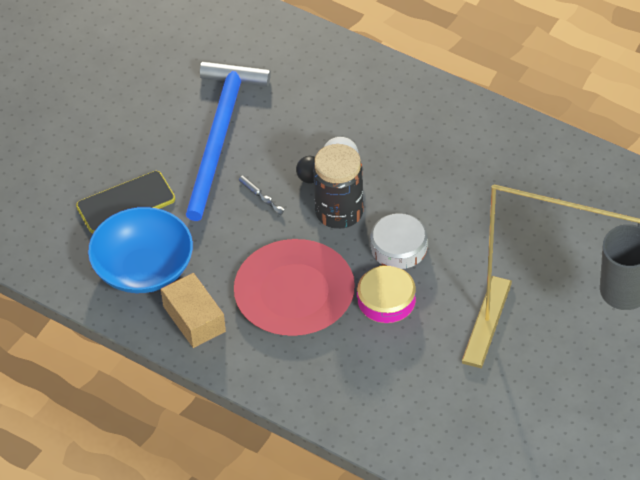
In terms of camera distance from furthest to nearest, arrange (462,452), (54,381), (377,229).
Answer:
(54,381) → (377,229) → (462,452)

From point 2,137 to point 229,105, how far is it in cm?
36.2

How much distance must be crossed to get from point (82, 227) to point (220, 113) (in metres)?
0.291

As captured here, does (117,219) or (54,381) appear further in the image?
(54,381)

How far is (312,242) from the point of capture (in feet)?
10.851

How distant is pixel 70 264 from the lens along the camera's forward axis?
3.314 m

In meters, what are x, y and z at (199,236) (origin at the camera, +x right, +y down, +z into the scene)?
(-0.183, -0.005, 3.340)

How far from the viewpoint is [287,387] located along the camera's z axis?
3164 millimetres

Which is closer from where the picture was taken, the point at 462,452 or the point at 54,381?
the point at 462,452

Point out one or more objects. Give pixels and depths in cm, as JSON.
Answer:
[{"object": "hammer", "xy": [220, 125], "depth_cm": 344.3}, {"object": "plate", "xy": [294, 287], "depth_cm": 326.9}]

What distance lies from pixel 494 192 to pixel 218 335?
1.638ft

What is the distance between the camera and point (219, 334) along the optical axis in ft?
10.576

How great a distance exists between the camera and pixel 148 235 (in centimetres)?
333.0

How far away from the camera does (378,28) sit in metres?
4.688

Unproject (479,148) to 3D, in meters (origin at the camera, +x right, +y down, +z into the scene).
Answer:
(0.248, -0.142, 3.431)

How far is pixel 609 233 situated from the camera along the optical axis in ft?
9.631

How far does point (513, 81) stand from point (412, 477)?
66.10 inches

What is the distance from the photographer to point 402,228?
329.3 cm
